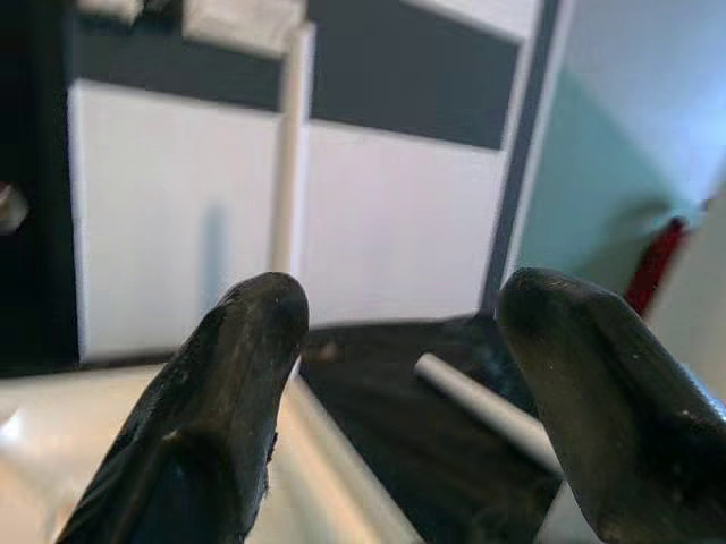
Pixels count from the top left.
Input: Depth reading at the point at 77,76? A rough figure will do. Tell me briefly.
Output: Roughly 52 cm from the viewpoint.
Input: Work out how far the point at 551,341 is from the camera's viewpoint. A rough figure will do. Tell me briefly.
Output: Estimated at 8 cm.
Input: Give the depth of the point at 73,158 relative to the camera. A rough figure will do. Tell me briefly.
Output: 54 cm or so.
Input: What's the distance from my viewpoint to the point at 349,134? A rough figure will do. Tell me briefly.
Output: Depth: 74 cm.
